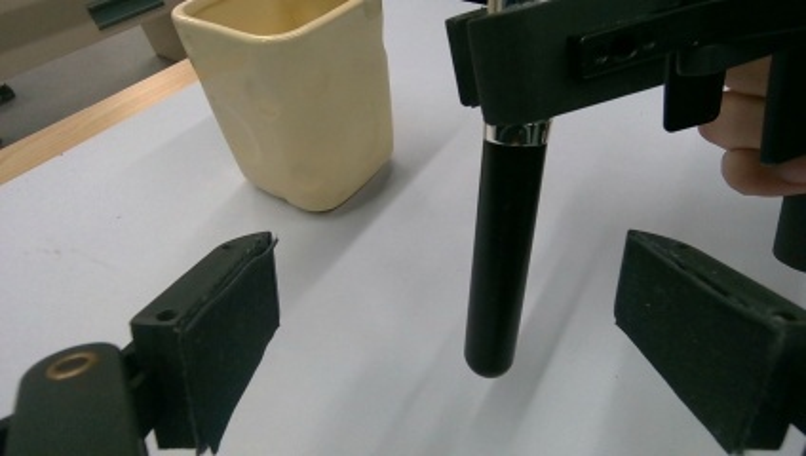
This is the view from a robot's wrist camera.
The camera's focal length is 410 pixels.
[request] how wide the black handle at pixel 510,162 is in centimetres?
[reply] 1.5 centimetres.
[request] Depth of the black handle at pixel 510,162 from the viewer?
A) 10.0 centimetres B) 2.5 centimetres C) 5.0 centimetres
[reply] A
